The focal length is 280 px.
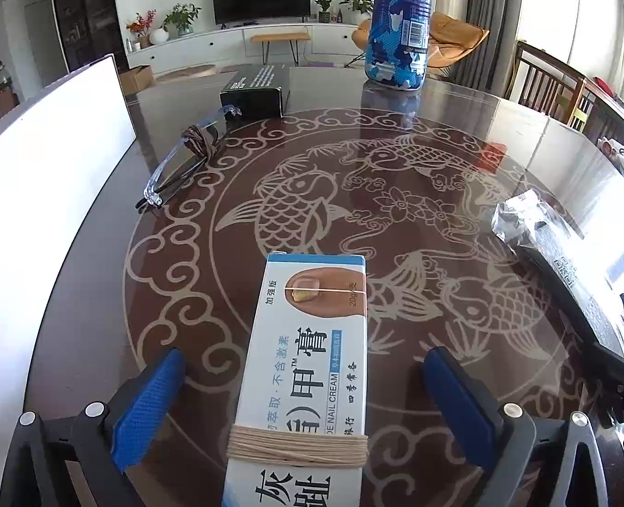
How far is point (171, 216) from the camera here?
16.7cm

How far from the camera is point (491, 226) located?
6.57 inches

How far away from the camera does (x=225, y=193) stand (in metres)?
0.181

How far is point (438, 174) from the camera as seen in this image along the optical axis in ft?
0.670

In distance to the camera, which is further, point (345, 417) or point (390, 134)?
point (390, 134)

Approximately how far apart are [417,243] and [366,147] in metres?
0.106

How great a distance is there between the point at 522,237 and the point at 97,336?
26.3 cm

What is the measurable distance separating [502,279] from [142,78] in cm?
290.5

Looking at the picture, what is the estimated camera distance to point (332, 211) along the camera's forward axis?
0.562 feet

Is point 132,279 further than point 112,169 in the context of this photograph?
No

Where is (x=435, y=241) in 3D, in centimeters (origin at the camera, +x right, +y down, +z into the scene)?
(7.4, -0.8, 15.9)

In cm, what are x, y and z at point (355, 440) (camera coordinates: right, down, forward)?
(1.3, 5.6, 7.1)

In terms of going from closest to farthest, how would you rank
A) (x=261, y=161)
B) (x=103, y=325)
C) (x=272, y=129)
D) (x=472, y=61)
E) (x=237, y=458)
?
(x=237, y=458), (x=103, y=325), (x=261, y=161), (x=272, y=129), (x=472, y=61)

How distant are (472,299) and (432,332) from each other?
0.034m

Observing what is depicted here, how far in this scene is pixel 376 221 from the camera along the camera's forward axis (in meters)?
0.167

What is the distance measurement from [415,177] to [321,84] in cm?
22.1

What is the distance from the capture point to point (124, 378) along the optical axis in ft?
0.334

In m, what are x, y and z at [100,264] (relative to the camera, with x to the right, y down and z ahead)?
(-0.133, 0.005, 0.142)

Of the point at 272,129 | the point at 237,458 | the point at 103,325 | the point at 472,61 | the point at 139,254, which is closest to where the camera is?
the point at 237,458

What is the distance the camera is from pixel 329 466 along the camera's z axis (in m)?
0.066

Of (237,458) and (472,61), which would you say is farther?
(472,61)

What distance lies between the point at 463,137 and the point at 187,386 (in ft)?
1.056

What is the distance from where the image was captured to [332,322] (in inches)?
3.88
